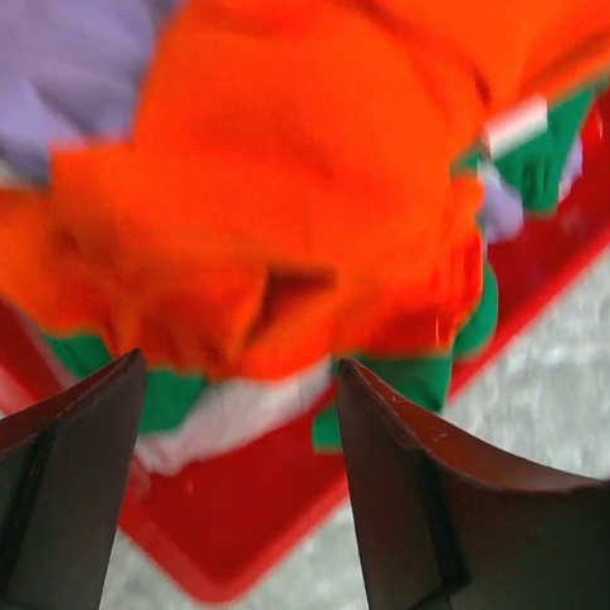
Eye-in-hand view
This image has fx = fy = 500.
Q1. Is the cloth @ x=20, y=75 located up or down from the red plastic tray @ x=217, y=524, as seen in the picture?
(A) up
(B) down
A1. A

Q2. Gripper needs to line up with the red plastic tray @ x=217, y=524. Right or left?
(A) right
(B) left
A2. B

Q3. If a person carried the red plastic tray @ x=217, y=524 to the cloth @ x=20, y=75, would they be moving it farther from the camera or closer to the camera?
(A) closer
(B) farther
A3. A

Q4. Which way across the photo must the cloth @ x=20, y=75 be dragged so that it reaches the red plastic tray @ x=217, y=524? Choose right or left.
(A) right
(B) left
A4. A

